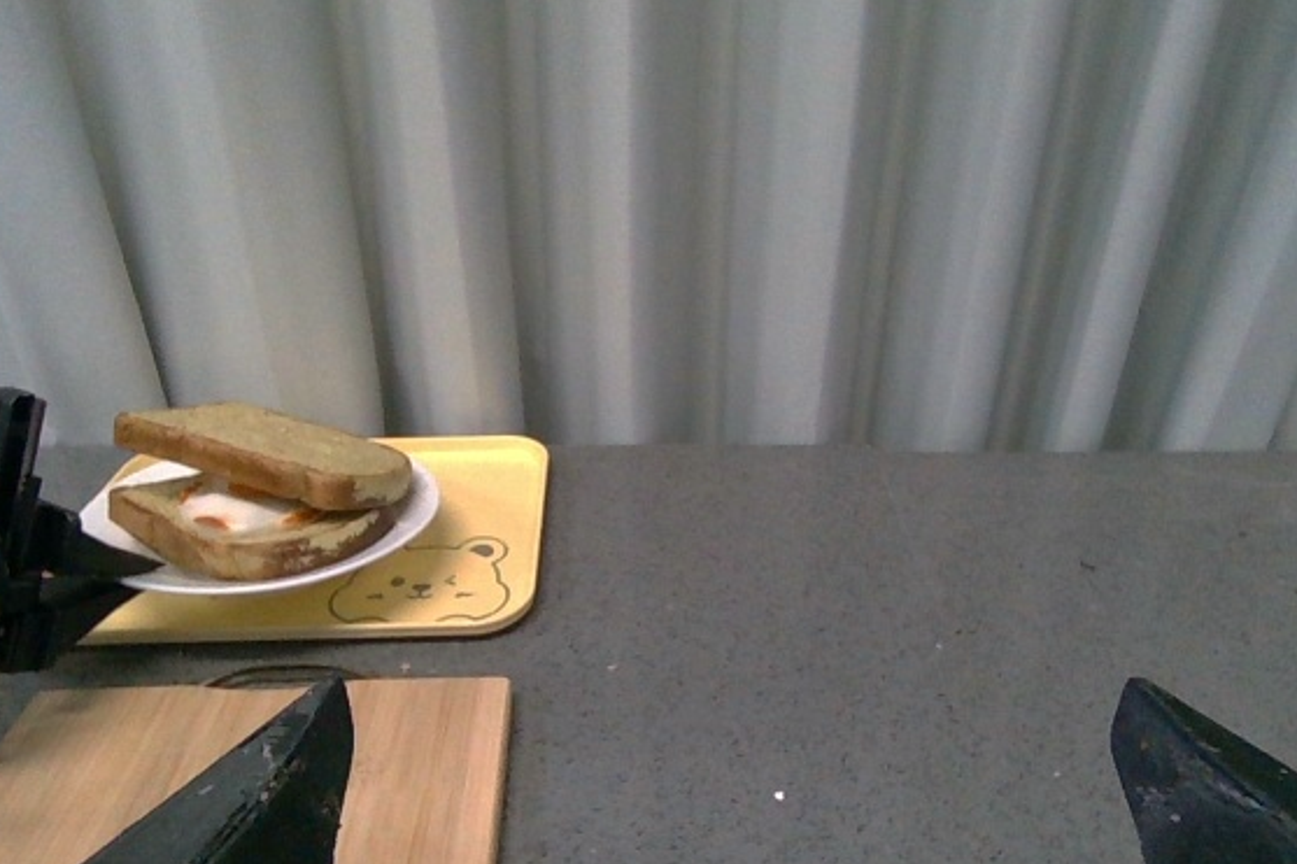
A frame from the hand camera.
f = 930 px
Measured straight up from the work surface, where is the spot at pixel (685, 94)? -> approximately 25.5 centimetres
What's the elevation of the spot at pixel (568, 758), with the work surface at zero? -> approximately 0.0 centimetres
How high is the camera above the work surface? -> approximately 32.9 centimetres
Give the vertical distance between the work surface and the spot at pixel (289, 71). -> approximately 27.4 centimetres
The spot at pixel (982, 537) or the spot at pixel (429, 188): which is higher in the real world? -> the spot at pixel (429, 188)
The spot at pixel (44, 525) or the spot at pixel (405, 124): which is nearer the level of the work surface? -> the spot at pixel (44, 525)
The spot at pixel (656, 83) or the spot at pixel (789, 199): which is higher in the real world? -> the spot at pixel (656, 83)
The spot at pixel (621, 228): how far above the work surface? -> approximately 16.8 centimetres
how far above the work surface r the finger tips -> approximately 26.0 centimetres
